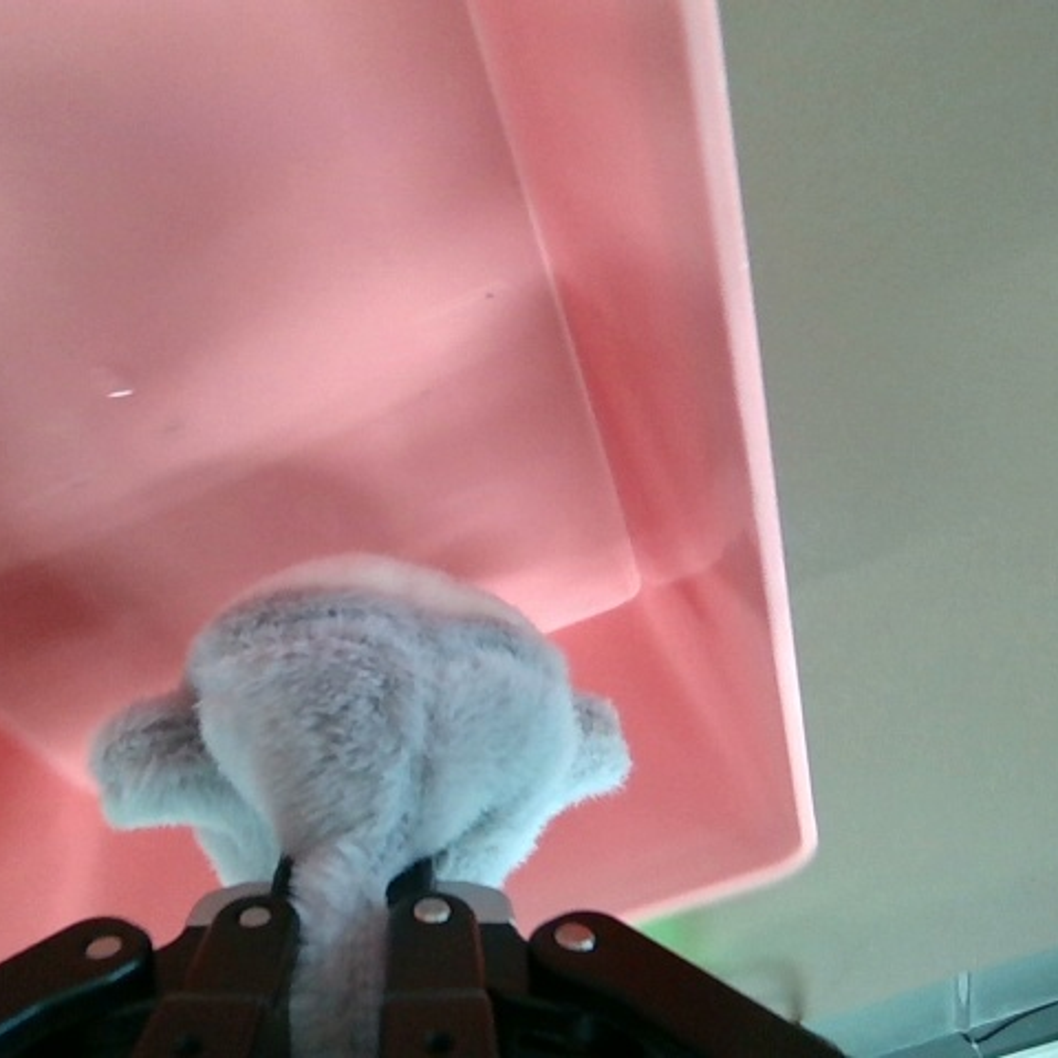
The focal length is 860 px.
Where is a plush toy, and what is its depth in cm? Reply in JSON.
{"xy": [366, 721], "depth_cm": 13.4}
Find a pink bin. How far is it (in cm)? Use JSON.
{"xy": [117, 309], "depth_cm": 20.0}
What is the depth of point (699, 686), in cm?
25.6
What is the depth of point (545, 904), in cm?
24.0
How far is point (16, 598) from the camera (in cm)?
25.2
